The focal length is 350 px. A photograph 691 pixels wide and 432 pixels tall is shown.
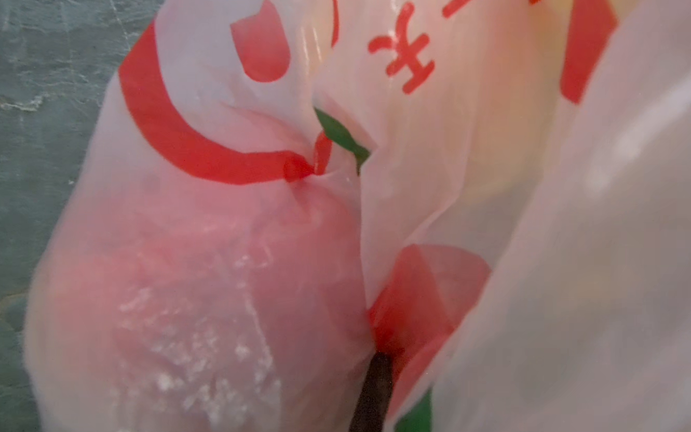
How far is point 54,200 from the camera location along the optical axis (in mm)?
138

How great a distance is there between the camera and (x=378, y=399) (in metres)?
0.08

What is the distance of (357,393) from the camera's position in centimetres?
9.3

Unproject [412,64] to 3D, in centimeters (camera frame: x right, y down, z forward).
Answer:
(1.5, -3.0, 7.1)

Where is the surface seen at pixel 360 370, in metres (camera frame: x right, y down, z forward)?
(0.005, 0.036, 0.094)

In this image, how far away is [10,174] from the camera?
0.452 feet

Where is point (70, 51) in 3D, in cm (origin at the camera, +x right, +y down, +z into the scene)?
(-10.0, -5.7, 13.9)

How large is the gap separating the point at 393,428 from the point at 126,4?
0.530 ft

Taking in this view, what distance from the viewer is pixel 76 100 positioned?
0.14 m

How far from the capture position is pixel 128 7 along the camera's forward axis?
139 mm

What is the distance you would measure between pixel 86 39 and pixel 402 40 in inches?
5.10

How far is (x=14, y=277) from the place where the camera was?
138mm

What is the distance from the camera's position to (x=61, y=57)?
138mm

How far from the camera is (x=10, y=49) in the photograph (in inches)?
5.43
